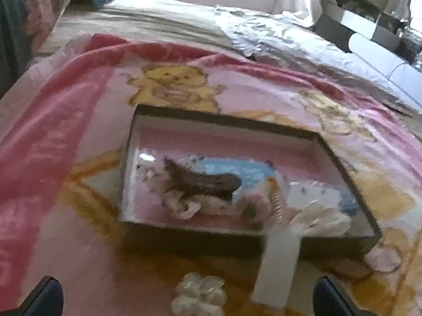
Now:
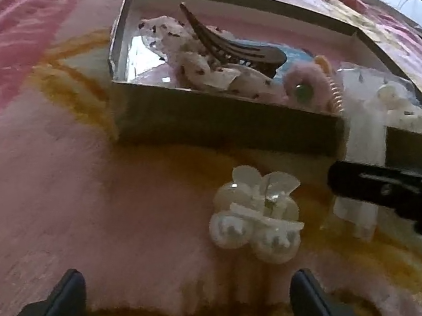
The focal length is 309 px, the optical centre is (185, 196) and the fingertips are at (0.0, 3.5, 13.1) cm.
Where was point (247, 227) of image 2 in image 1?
[191, 307]
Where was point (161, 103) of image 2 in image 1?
[146, 232]
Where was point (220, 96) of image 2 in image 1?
[183, 228]
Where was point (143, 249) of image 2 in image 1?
[133, 315]
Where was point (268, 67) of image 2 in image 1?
[226, 192]
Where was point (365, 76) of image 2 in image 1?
[307, 187]
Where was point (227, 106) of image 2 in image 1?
[187, 234]
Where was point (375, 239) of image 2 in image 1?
[286, 314]
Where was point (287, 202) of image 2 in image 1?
[215, 294]
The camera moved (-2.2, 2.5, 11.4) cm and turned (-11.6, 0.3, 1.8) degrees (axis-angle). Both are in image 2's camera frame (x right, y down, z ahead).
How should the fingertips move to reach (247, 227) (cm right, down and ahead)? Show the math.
In image 1: (191, 307)
Lens distortion: small
With the camera's turn undone = (191, 307) rotated by (11.6, -0.3, -1.8) degrees = (191, 240)
Parallax in x = 191 - 247 = -56 px
Pixels from centre = 191 - 185 = 6 px
Depth = (focal length * move right - pixels from centre * move ahead) / parallax = (309 * (-2.2) - 6 * 11.4) / (-56) = (-679.8 - 68.4) / (-56) = -748.2 / (-56) = 13.4 cm
Right of the camera = (x - centre x) * depth / focal length = (247 - 185) * 13.4 / 309 = 2.7 cm
Down from the camera = (y - centre y) * depth / focal length = (227 - 196) * 13.4 / 309 = 1.3 cm
Offset = (right, down, depth) - fingertips = (2.7, 1.3, 13.4) - (0.0, 3.5, 13.1) = (2.7, -2.2, 0.3) cm
If I closed now, would that point be between the fingertips? no
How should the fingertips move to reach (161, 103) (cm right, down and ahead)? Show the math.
In image 1: (146, 232)
Lens distortion: small
With the camera's turn undone = (146, 232) rotated by (11.6, -0.3, -1.8) degrees = (145, 170)
Parallax in y = 170 - 103 = 67 px
Pixels from centre = 170 - 196 = -26 px
Depth = (focal length * move down - pixels from centre * move ahead) / parallax = (309 * 2.5 - (-26) * 11.4) / 67 = (772.5 - (-296.4)) / 67 = 1068.9 / 67 = 16.0 cm
Right of the camera ≈ -1.3 cm
Down from the camera ≈ -5.0 cm
Offset = (right, down, depth) - fingertips = (-1.3, -5.0, 16.0) - (0.0, 3.5, 13.1) = (-1.3, -8.5, 2.9) cm
If I closed now, would that point be between the fingertips? no
